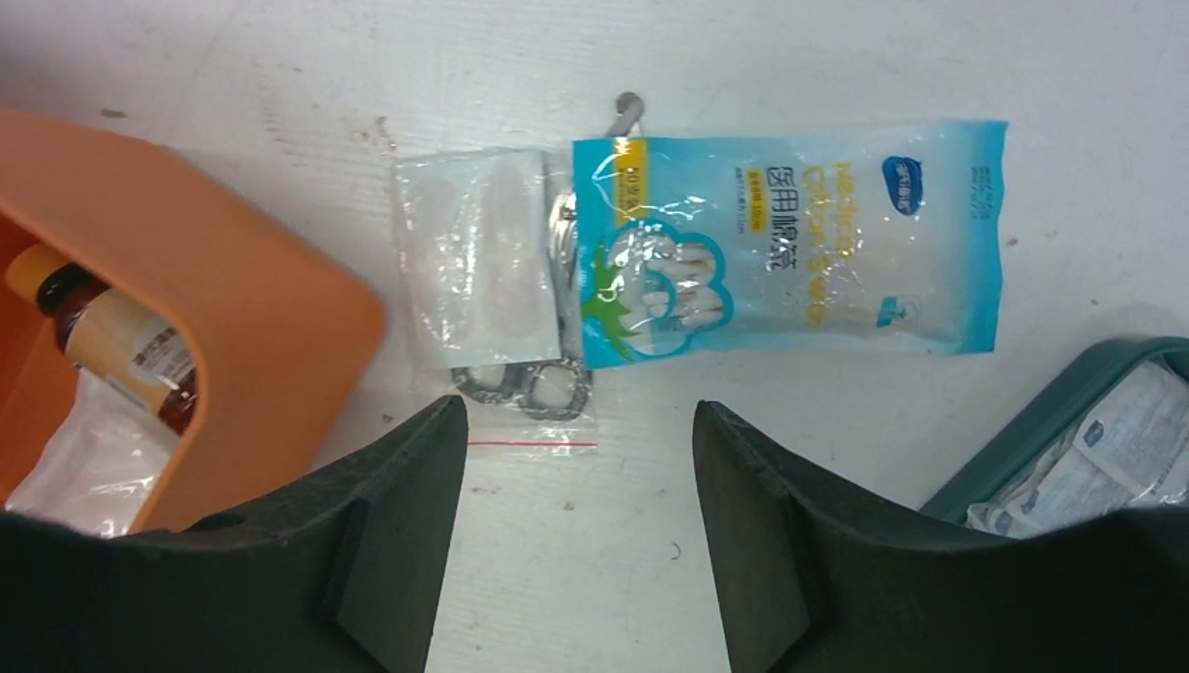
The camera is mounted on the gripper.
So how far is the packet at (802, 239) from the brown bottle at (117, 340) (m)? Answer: 0.274 m
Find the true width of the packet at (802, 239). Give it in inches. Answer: Something like 3.2 in.
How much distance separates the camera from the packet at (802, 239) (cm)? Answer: I'd say 23.6 cm.
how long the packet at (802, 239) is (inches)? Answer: It comes to about 6.7 in.
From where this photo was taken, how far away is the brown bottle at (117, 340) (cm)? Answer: Roughly 24.0 cm from the viewpoint.
